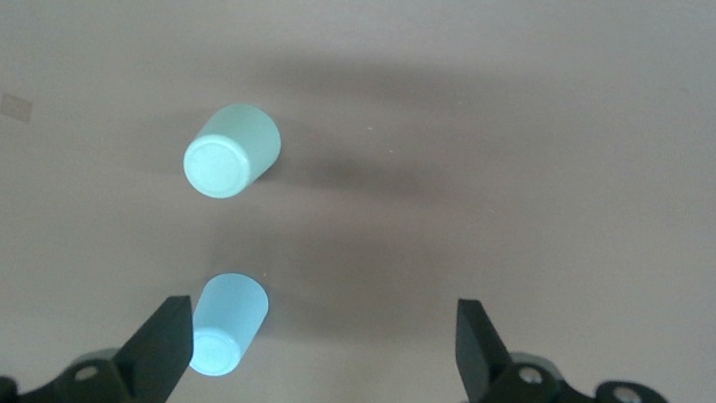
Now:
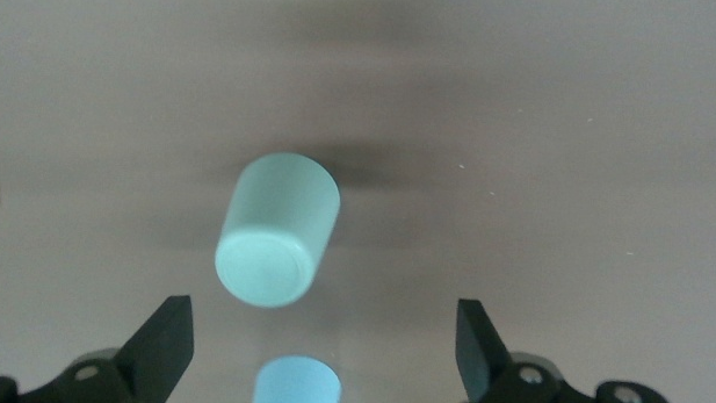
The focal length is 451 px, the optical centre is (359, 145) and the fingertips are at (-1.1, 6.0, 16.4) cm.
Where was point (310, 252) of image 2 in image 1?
[252, 167]
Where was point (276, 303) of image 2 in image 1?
[218, 195]
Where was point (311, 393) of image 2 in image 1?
[243, 298]
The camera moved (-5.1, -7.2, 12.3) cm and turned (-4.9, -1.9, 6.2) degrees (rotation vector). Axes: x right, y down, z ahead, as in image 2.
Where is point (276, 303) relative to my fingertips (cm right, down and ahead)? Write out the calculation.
Match in image 1: (218, 195)
Lens distortion: small
Without the rotation = (218, 195) rotated by (4.9, 1.9, -6.2) degrees = (239, 170)
Disparity in y = 170 - 303 = -133 px
Pixels from centre = 170 - 145 = 25 px
Depth = (focal length * move down - pixels from centre * move ahead) / disparity = (451 * (-7.2) - 25 * 12.3) / (-133) = (-3247.2 - 307.5) / (-133) = -3554.7 / (-133) = 26.7 cm
Right of the camera = (x - centre x) * depth / focal length = (276 - 359) * 26.7 / 451 = -4.9 cm
Down from the camera = (y - centre y) * depth / focal length = (303 - 145) * 26.7 / 451 = 9.4 cm
Offset = (right, down, depth) - fingertips = (-4.9, 9.4, 26.7) - (-1.1, 6.0, 16.4) = (-3.8, 3.4, 10.3) cm
Would the fingertips close on that exact spot? no
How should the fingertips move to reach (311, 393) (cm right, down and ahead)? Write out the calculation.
Match in image 1: (243, 298)
Lens distortion: small
Without the rotation = (243, 298) rotated by (4.9, 1.9, -6.2) degrees = (276, 266)
Disparity in y = 266 - 393 = -127 px
Pixels from centre = 266 - 145 = 121 px
Depth = (focal length * move down - pixels from centre * move ahead) / disparity = (451 * (-7.2) - 121 * 12.3) / (-127) = (-3247.2 - 1488.3) / (-127) = -4735.5 / (-127) = 37.3 cm
Right of the camera ~ -4.0 cm
Down from the camera ~ 20.7 cm
Offset = (right, down, depth) - fingertips = (-4.0, 20.7, 37.3) - (-1.1, 6.0, 16.4) = (-2.9, 14.7, 20.9) cm
Would the fingertips close on that exact spot? no
